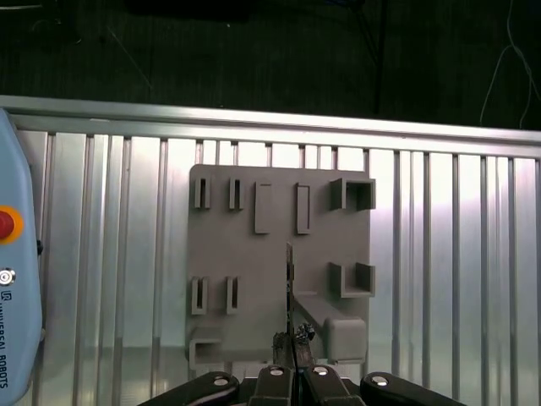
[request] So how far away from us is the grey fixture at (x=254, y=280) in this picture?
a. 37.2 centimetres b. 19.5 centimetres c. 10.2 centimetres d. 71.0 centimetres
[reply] a
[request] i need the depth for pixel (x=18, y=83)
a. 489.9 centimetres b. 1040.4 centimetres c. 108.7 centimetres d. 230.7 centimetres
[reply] c
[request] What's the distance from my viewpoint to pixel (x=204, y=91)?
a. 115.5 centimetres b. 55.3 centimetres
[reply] a
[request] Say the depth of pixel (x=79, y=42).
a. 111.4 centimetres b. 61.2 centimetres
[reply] a
